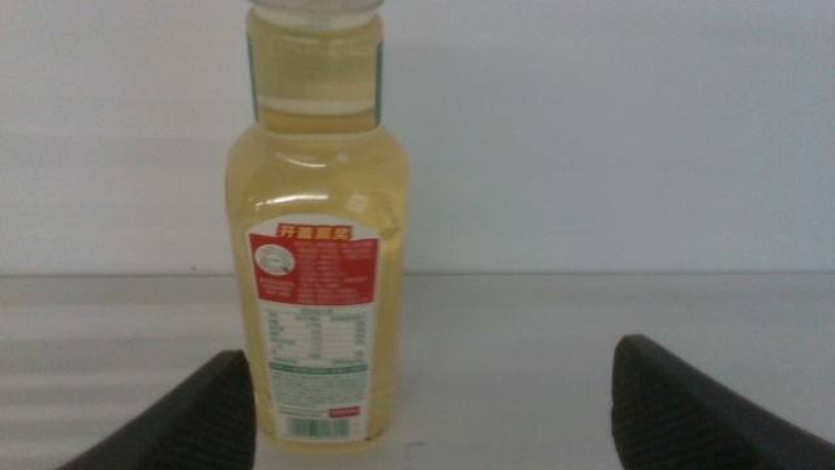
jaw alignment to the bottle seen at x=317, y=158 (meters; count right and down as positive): (-0.035, -0.025)
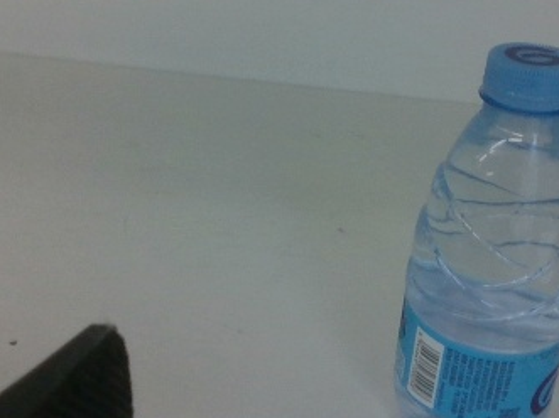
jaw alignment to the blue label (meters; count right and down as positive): (0.054, 0.098)
